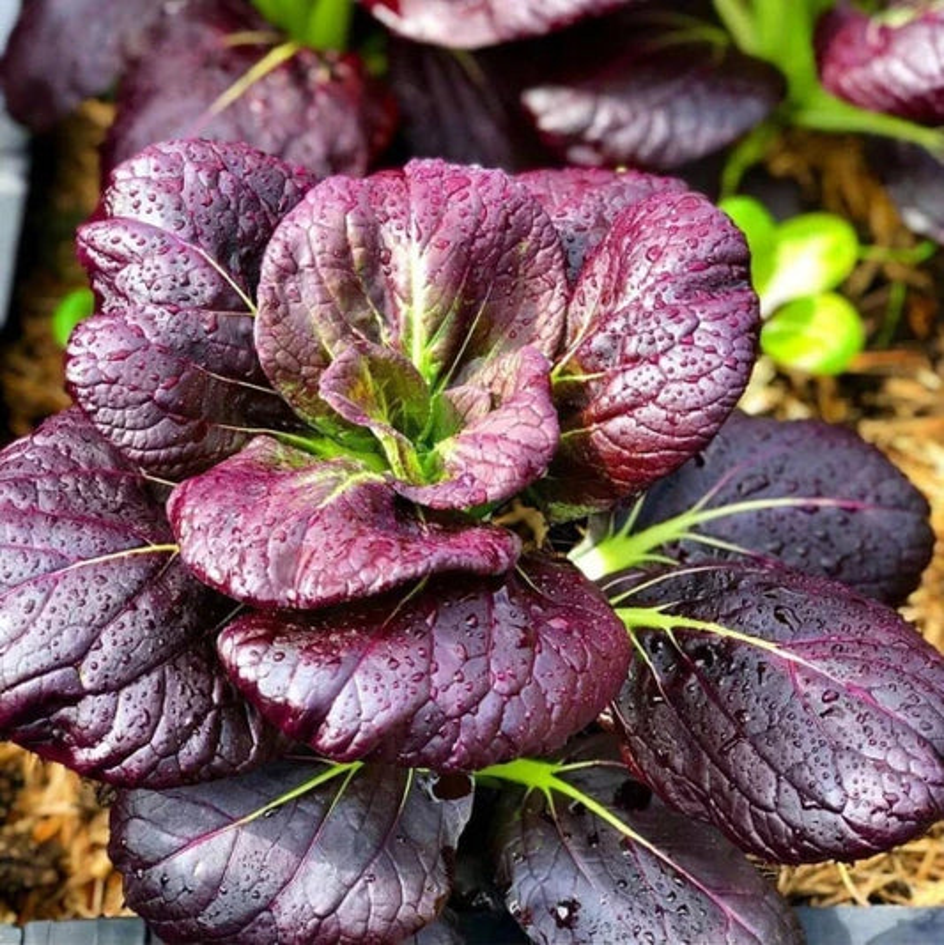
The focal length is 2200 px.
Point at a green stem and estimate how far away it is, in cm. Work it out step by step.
Pixel: (673, 531)
Edges: (571, 560), (847, 503)
Size in pixels = √((847 − 571)² + (560 − 503)²) = 282 px
True size ≈ 6.4 cm
Distance = focal length × true size / size in pixels = 2200 × 6.4 / 282 = 49.9 cm
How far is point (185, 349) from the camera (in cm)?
43.9
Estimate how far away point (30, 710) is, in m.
0.42
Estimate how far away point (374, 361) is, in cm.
43.3
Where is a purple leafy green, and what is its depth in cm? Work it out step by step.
Pixel: (436, 668)
Edges: (241, 685), (627, 653)
Size in pixels = √((627 − 241)² + (685 − 653)²) = 387 px
True size ≈ 7.2 cm
Distance = focal length × true size / size in pixels = 2200 × 7.2 / 387 = 40.9 cm
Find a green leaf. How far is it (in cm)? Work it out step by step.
Pixel: (815, 333)
Edges: (760, 340), (865, 330)
Size in pixels = √((865 − 760)² + (340 − 330)²) = 105 px
True size ≈ 3.0 cm
Distance = focal length × true size / size in pixels = 2200 × 3.0 / 105 = 62.9 cm
